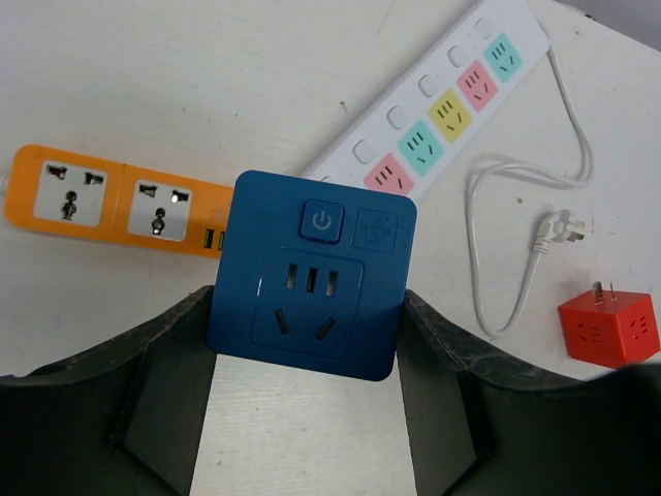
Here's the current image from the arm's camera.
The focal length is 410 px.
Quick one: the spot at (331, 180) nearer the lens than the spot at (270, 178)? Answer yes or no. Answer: No.
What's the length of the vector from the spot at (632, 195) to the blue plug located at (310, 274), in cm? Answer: 51.1 cm.
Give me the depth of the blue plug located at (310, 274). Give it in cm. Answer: 12.9 cm.
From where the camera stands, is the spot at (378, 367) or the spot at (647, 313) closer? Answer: The spot at (378, 367).
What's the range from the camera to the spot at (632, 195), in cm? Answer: 47.4 cm.
